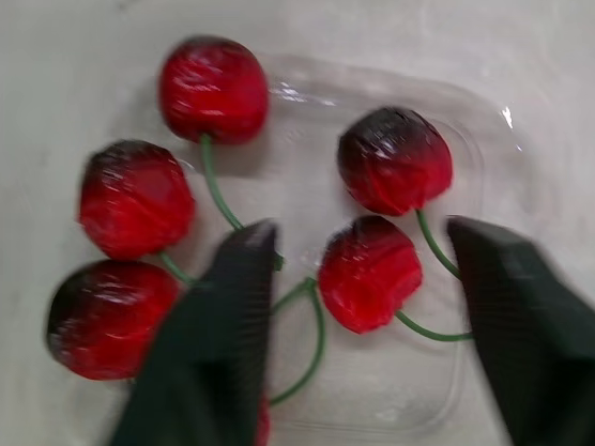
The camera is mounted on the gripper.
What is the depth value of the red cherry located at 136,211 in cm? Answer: About 10.4 cm
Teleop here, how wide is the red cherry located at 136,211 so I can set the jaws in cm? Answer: About 2.7 cm
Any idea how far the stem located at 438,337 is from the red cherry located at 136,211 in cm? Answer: About 9.4 cm
